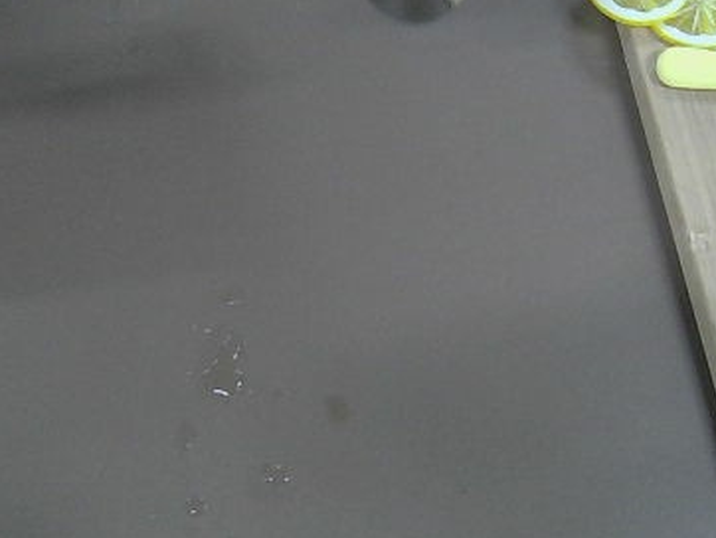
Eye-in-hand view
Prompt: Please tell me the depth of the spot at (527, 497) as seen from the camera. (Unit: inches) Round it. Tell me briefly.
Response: Close to 18 in.

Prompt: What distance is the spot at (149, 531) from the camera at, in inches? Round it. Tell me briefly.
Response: 18 in or so.

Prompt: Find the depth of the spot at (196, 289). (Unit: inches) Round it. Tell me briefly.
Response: It's about 19 in away.

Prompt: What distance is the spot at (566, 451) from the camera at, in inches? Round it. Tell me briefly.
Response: Roughly 18 in.

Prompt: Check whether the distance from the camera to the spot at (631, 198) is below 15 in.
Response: no

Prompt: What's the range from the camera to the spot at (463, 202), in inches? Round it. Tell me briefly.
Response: Looks like 20 in.

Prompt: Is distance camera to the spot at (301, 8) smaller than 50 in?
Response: yes

